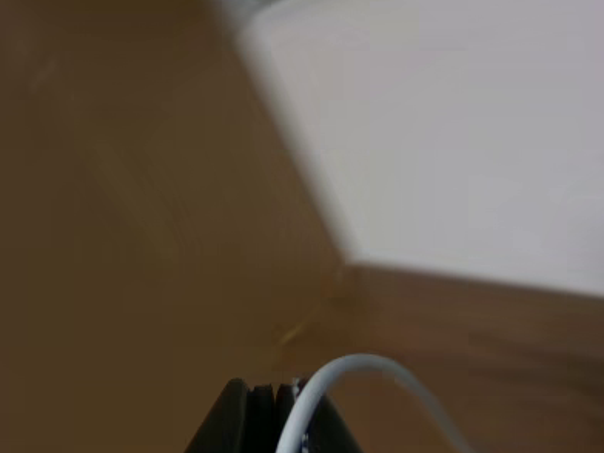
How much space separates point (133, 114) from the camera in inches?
19.11

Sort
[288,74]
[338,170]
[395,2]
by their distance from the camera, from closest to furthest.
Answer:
[395,2] → [288,74] → [338,170]

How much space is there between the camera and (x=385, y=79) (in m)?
0.498

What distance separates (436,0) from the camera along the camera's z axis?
0.421 m

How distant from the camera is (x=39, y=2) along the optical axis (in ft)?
1.377

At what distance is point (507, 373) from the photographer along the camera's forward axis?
0.490 metres

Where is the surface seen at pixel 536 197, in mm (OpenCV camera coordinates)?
(220, -27, 482)

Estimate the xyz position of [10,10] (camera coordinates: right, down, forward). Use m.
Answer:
(-0.245, -0.182, 0.404)

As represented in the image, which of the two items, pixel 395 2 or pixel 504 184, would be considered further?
pixel 504 184

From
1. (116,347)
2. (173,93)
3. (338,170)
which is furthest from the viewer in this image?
(338,170)

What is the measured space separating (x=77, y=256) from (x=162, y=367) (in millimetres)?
152

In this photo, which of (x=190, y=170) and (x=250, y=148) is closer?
(x=190, y=170)

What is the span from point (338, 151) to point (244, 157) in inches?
4.41

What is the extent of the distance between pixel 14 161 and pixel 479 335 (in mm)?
483

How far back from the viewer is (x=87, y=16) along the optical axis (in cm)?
45.0

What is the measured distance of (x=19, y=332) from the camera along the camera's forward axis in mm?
419

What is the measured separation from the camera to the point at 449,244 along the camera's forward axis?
0.589 metres

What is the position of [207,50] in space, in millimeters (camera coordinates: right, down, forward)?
(-104, -193, 545)

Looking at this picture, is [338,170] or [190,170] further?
[338,170]

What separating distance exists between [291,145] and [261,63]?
0.354ft

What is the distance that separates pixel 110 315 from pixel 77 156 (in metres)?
0.154

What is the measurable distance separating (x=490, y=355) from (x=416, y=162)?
0.693 feet

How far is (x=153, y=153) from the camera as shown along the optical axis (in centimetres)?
50.2
